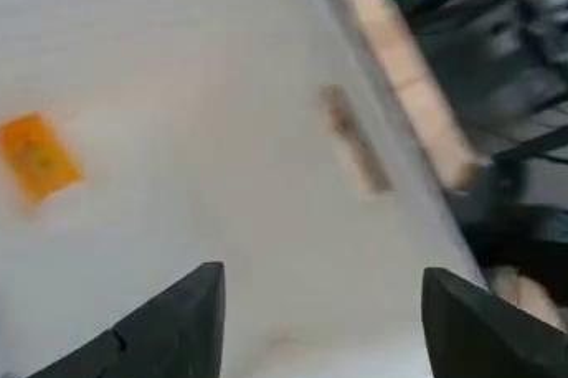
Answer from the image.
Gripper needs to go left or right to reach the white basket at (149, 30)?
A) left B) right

A)

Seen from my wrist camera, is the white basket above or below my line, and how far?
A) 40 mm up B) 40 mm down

A)

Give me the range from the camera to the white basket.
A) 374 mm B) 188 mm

A)

